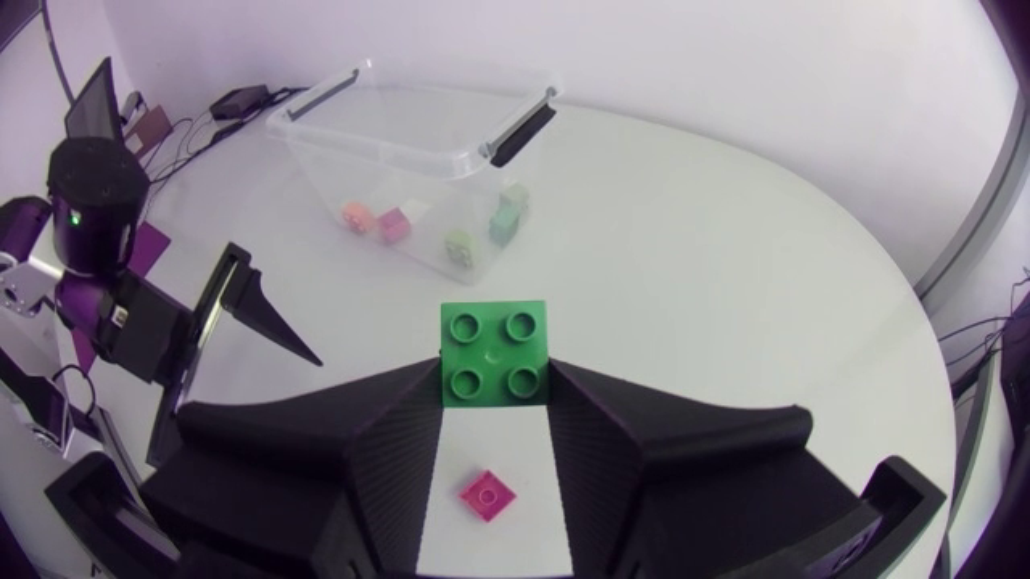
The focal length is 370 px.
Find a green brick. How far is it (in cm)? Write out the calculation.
Location: (493, 353)
Edges: (440, 353), (547, 353)
Size in the image = 547 - 440 = 107 px
Real size ≈ 3.3 cm
Distance from the camera = focal length × real size / size in the image = 370 × 3.3 / 107 = 11.4 cm
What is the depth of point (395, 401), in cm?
6.4
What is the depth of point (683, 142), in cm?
54.8
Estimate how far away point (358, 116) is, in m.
0.43
